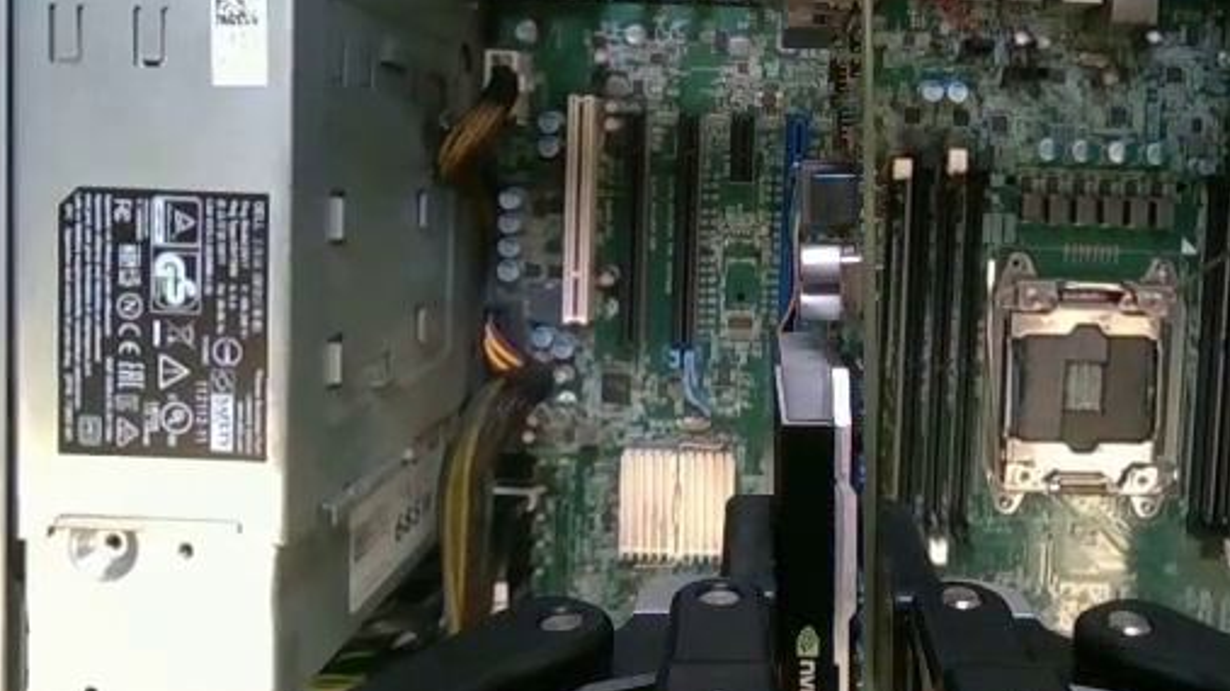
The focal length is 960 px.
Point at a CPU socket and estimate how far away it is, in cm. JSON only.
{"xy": [1085, 350], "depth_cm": 37.0}
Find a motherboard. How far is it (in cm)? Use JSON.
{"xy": [1097, 260], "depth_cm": 36.9}
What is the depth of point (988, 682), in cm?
9.3
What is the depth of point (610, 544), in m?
0.378
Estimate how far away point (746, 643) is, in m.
0.100
